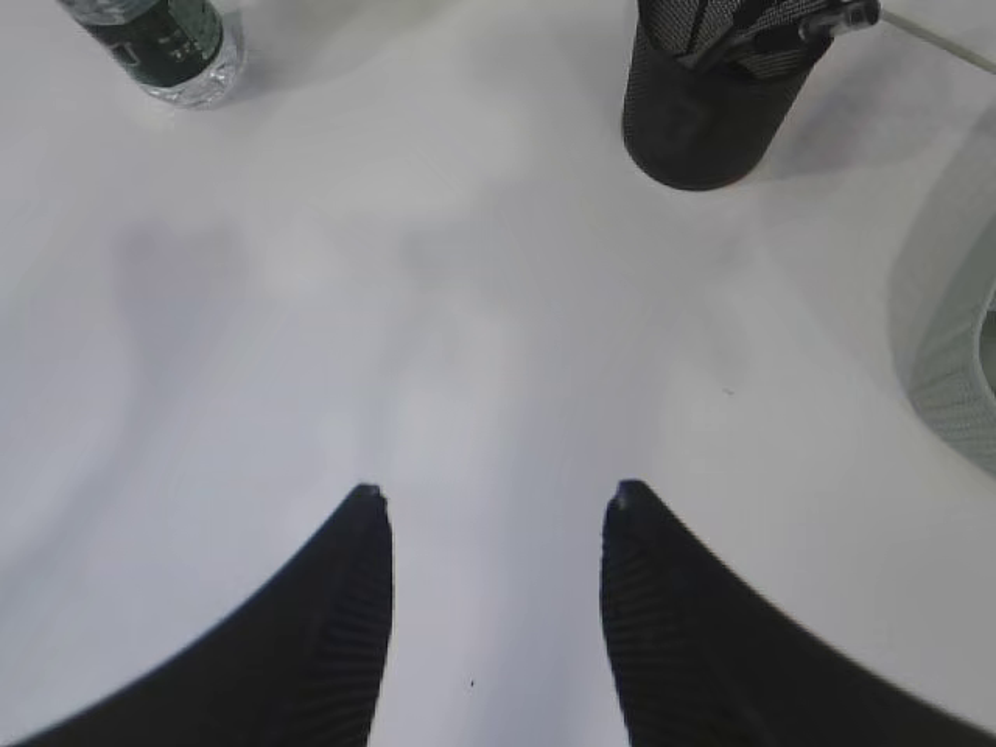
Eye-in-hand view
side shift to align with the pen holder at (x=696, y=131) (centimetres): 10 to the right
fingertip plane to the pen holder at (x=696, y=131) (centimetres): 26
